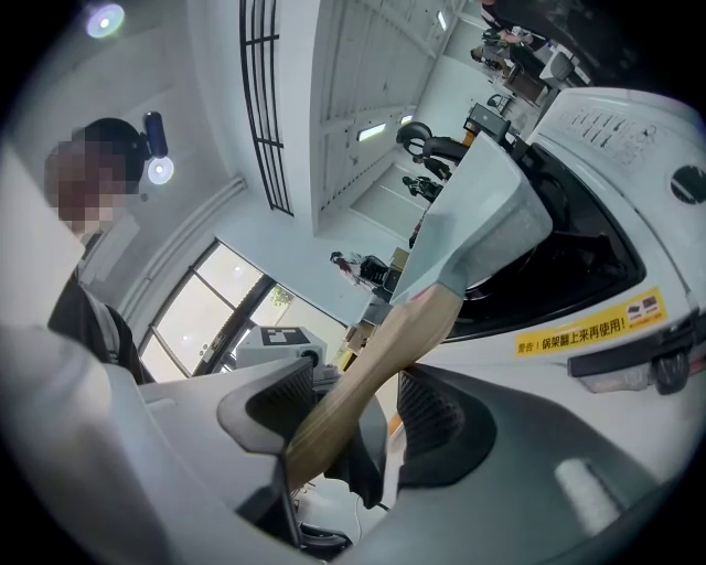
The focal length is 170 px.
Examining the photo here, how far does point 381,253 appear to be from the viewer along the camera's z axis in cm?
348.5

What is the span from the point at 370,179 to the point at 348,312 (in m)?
3.753

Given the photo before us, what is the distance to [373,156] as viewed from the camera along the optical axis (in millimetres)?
4127

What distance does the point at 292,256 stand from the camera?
10.345 feet

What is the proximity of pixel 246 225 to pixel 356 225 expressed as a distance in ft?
8.126

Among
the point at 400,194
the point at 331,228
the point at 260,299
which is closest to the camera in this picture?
the point at 260,299

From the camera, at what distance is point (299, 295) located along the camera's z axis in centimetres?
297.6

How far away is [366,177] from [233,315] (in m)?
4.755

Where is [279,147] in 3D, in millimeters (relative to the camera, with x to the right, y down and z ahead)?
(-1147, -2014, 2017)

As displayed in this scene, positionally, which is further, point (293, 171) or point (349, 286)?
point (349, 286)

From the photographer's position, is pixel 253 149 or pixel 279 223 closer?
pixel 253 149

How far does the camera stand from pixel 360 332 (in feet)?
8.180

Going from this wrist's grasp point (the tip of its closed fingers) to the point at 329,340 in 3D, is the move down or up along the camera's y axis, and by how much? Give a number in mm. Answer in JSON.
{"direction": "down", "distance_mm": 1073}

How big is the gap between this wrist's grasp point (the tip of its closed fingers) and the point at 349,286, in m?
3.019

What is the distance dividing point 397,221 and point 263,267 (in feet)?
10.753

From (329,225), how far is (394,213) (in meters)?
1.760

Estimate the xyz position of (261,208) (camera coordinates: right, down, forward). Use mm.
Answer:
(-2163, -1662, 3413)

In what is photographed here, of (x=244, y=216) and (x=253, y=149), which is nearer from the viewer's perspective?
(x=253, y=149)

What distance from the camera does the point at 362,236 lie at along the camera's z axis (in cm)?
356.0

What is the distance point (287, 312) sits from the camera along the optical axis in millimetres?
2984

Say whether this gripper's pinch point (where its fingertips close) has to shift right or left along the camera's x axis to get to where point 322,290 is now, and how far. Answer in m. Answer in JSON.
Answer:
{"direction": "left", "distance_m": 0.587}

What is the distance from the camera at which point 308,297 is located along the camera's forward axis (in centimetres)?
295.2

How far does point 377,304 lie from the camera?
8.375 feet

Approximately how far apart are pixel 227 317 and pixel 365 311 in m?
2.601

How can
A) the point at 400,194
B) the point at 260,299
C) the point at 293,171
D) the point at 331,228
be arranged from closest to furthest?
the point at 293,171, the point at 260,299, the point at 331,228, the point at 400,194

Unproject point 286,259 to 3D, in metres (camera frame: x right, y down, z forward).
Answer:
(-1.344, -0.380, 3.111)

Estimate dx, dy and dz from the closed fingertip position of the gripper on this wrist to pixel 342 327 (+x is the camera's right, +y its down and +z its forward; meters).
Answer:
(-0.225, 0.850, 2.946)
